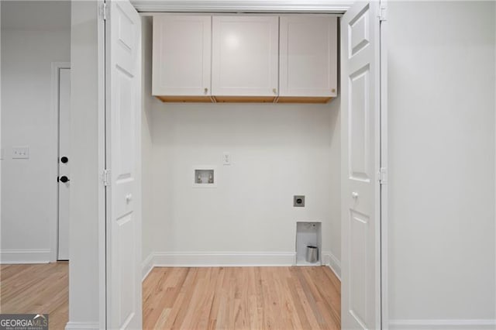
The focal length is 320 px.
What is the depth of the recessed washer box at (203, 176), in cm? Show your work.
Endpoints: (193, 174), (218, 174)
Real size ≈ 26.1 cm
Size in the image = 218 - 193 = 25 px
Depth = focal length × real size / size in the image = 320 × 26.1 / 25 = 334.1 cm
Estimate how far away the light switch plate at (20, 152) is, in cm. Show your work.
Endpoints: (12, 153), (29, 153)
Real size ≈ 18.0 cm
Size in the image = 29 - 12 = 17 px
Depth = focal length × real size / size in the image = 320 × 18.0 / 17 = 338.8 cm
